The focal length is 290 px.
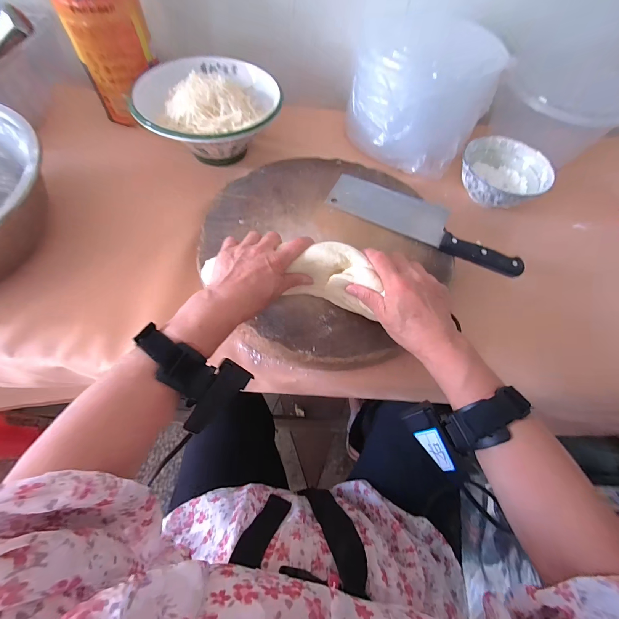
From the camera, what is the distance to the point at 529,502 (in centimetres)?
22.8

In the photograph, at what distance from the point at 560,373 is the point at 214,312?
87.8cm

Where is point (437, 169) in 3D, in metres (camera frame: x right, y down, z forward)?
(0.237, -0.260, 0.543)

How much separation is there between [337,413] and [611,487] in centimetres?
71.0

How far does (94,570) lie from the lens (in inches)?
6.74

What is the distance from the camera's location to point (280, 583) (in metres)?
0.20

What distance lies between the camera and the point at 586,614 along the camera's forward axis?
0.17 m

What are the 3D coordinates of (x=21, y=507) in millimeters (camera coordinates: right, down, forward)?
(-154, 106, 157)

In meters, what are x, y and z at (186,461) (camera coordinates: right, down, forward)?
(-0.197, 0.244, 0.473)

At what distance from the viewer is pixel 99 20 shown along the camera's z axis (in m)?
0.44

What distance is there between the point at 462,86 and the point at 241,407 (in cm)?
65.2

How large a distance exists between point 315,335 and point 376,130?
40.3 cm

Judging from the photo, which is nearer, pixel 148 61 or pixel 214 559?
pixel 214 559

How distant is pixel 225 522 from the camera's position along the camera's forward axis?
327mm

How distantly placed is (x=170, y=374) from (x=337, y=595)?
0.659 feet

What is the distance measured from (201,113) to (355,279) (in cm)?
36.4

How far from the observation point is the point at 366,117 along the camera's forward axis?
1.724ft

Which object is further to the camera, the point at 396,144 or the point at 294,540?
the point at 396,144

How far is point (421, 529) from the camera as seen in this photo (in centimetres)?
36.9

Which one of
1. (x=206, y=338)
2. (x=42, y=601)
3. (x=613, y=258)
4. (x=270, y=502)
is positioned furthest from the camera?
(x=613, y=258)

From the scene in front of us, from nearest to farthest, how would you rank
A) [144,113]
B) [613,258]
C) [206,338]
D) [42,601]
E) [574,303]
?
[42,601], [206,338], [144,113], [613,258], [574,303]

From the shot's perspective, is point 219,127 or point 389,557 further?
point 219,127

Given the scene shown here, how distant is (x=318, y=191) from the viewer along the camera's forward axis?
463mm
